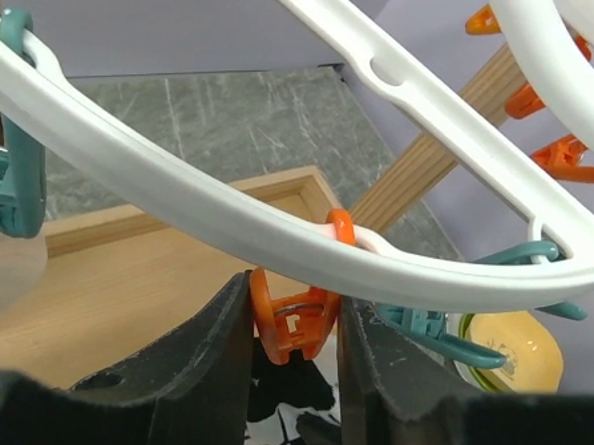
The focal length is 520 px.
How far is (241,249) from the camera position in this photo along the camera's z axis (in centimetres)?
10.1

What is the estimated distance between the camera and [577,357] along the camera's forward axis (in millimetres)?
757

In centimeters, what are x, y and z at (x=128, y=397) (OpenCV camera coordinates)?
(-2.1, 2.2, 6.5)

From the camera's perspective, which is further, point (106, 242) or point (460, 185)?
point (460, 185)

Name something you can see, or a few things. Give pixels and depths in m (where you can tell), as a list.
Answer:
- orange peg (291,319): 0.154 m
- hanger (136,169)

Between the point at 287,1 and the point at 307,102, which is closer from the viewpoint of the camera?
the point at 287,1

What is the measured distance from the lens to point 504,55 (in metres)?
0.432

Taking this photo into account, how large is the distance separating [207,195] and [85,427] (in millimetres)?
54

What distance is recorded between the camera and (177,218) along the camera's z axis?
9.7 centimetres

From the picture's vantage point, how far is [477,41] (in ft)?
2.475

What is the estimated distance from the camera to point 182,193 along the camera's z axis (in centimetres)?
9.4

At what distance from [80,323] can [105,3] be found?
1.198ft

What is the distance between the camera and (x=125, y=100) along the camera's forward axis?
2.258 ft

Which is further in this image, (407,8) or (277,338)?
(407,8)

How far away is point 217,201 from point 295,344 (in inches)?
2.56

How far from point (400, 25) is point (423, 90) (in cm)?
76.8

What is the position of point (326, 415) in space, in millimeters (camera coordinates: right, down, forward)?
(11, 75, 201)

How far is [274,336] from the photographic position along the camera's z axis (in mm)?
141
